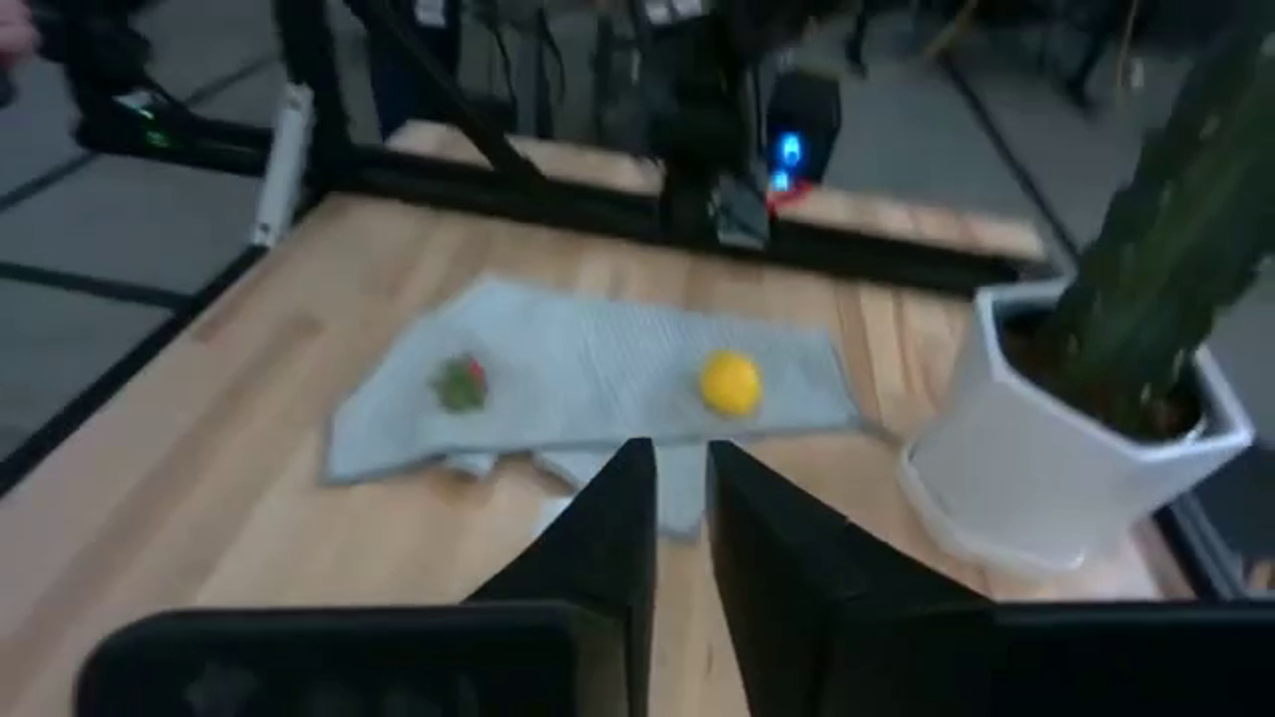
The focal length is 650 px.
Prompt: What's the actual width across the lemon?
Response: ~45 mm

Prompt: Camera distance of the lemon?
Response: ~470 mm

